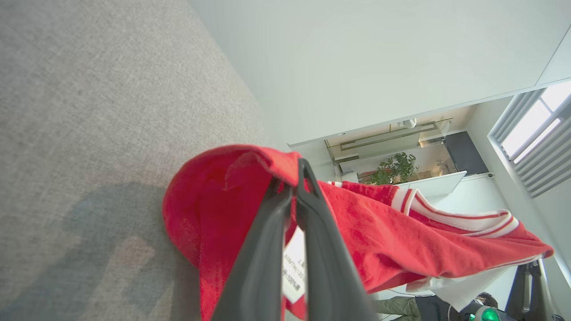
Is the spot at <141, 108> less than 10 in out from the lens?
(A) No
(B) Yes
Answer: (B) Yes
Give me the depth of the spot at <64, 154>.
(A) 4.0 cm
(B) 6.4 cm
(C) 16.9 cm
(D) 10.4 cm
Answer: (D) 10.4 cm
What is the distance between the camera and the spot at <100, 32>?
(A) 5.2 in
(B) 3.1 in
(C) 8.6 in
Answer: (A) 5.2 in
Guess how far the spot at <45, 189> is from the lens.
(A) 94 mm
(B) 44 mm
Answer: (A) 94 mm
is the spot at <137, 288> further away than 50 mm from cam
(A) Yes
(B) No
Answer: (A) Yes
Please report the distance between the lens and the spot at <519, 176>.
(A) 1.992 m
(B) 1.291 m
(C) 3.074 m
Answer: (C) 3.074 m
